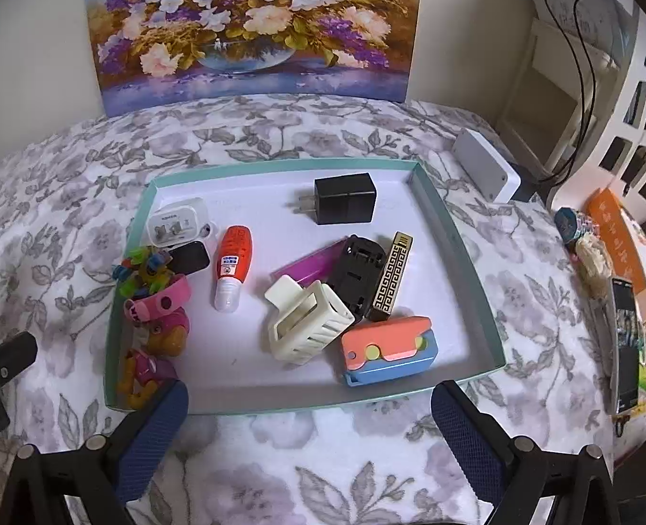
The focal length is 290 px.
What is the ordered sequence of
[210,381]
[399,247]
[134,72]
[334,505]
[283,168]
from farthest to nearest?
[134,72] → [283,168] → [399,247] → [210,381] → [334,505]

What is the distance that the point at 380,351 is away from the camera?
0.187m

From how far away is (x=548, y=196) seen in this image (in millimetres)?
351

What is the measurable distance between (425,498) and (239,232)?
253mm

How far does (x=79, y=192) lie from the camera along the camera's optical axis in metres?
0.298

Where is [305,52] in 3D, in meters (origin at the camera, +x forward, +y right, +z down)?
(0.396, -0.022, -0.353)

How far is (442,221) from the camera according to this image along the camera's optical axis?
268 mm

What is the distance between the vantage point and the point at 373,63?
16.15 inches

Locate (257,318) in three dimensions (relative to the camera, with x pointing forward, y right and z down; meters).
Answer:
(0.214, -0.050, 0.042)

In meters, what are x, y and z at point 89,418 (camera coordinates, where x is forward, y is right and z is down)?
(0.152, -0.185, 0.119)

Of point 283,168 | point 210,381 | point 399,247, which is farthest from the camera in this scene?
point 283,168

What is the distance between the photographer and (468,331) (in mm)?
220

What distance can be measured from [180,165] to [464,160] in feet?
1.219

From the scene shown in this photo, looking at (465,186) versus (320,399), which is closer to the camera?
(320,399)

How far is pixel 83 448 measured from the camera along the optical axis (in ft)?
0.157

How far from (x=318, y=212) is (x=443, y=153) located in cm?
24.1

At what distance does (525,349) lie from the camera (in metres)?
0.217

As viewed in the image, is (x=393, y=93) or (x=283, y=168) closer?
(x=283, y=168)

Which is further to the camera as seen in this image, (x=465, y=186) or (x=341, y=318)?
(x=465, y=186)

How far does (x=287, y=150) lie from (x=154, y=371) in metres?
0.288

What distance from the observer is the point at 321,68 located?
16.49 inches

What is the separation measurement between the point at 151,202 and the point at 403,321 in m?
0.261

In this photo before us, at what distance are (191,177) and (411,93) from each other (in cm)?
45.7
